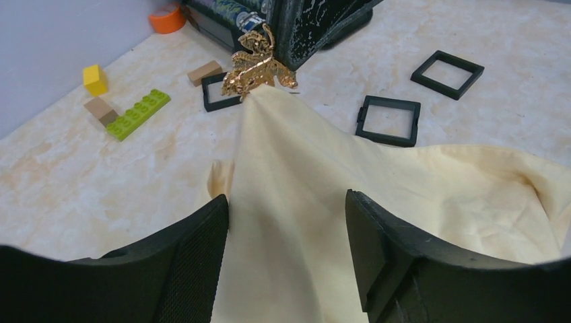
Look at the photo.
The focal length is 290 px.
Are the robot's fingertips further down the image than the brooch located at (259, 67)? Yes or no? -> Yes.
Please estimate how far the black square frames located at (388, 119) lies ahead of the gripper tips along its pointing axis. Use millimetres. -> The black square frames located at (388, 119) is 198 millimetres ahead.
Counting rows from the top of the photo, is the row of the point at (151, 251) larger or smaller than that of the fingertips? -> The row number is larger for the point at (151, 251).
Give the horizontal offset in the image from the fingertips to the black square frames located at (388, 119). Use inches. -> Close to 4.9 inches to the right.
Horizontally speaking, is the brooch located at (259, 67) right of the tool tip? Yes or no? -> No
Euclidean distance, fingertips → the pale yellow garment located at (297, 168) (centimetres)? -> It measures 2.4 centimetres.
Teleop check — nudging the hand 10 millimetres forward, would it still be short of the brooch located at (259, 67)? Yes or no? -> Yes
